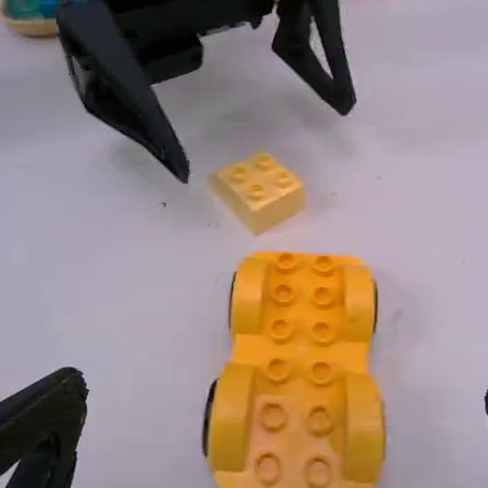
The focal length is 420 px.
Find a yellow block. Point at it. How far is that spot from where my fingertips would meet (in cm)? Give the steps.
Where the fingertips would meet: at (290, 389), depth ≈ 9.5 cm
Yellow block: at (303, 428), depth ≈ 14.0 cm
Ahead = object depth - fingertip depth = 14.0 - 9.5 = 4.5 cm
Right of the fingertips ≈ 0.5 cm
Down from the fingertips ≈ 3.0 cm
Distance = √(ahead² + right² + down²) = √(4.5² + 0.5² + 3.0²) = 5.4 cm
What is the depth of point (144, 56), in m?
0.219
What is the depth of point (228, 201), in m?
0.231
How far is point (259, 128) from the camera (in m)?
0.282
